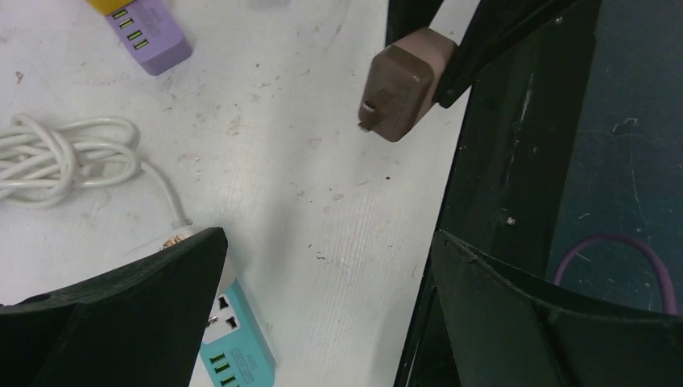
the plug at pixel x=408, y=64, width about 31 millimeters
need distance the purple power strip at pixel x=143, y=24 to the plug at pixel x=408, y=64 about 268 millimeters
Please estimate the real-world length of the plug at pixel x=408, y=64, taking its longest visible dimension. about 56 millimeters
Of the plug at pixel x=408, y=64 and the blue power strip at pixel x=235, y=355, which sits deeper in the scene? the blue power strip
